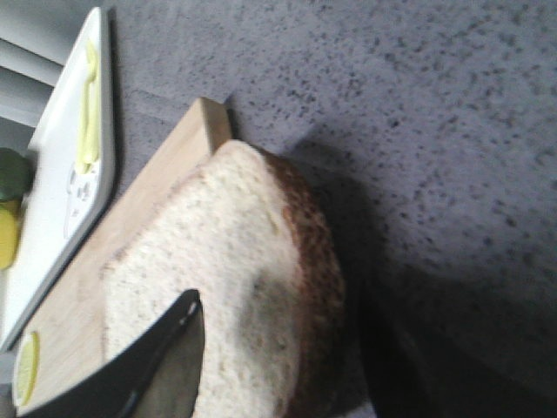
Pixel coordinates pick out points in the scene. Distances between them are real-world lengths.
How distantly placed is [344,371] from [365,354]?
0.04 metres

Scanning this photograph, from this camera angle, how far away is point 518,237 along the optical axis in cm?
10.9

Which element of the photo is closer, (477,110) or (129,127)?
(477,110)

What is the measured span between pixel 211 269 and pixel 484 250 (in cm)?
8.6

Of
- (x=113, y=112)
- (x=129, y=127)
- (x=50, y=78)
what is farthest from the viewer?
(x=50, y=78)

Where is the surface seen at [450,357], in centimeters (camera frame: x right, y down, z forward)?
(3.1, 2.8, 7.6)

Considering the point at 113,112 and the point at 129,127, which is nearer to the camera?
the point at 129,127

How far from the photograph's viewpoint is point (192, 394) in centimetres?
9.8

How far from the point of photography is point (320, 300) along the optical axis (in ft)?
0.38

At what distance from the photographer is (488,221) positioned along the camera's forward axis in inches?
4.55

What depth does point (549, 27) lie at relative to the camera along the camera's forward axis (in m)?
0.11

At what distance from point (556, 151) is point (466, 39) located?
0.05 m

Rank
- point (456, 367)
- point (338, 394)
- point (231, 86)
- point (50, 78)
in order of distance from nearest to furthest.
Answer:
point (456, 367) < point (338, 394) < point (231, 86) < point (50, 78)

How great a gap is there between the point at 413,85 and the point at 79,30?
0.55 metres

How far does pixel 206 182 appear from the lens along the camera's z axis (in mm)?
165

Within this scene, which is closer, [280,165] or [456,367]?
[456,367]

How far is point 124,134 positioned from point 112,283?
0.570 feet

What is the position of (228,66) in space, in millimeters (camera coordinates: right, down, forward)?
(-27, -75, 243)

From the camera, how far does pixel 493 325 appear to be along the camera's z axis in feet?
0.36

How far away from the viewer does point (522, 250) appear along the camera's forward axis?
108mm

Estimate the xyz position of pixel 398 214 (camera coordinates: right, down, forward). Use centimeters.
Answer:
(3.9, 0.5, 13.8)

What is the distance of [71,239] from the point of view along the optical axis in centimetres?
37.0

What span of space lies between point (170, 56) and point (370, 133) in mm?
211
